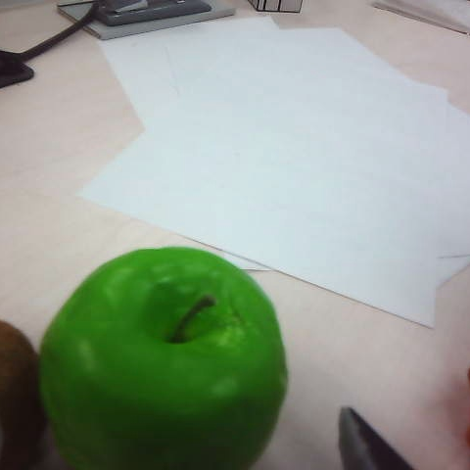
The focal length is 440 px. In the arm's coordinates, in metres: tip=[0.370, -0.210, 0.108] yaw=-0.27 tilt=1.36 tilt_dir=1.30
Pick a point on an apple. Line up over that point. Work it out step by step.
Apple: at (164, 376)
Where the gripper would land: (168, 464)
Error right in the picture ≈ -0.003 m
Error up in the picture ≈ 0.017 m
Picture right, in the arm's axes = (cos(yaw), sin(yaw)) = (cos(-0.27), sin(-0.27)) = (0.964, -0.267)
Picture up, in the arm's axes = (-sin(yaw), cos(yaw)) = (0.267, 0.964)
Move = error right · picture right + error up · picture up = -0.003 · (0.964, -0.267) + 0.017 · (0.267, 0.964) = (0.002, 0.017) m
Goal = tip + move = (0.370, -0.210) + (0.002, 0.017) = (0.372, -0.193) m
Distance to move = √(0.002² + 0.017²) = 0.017 m
Lined up before the move (within 0.02 m)? 0.017 < 0.02, so yes
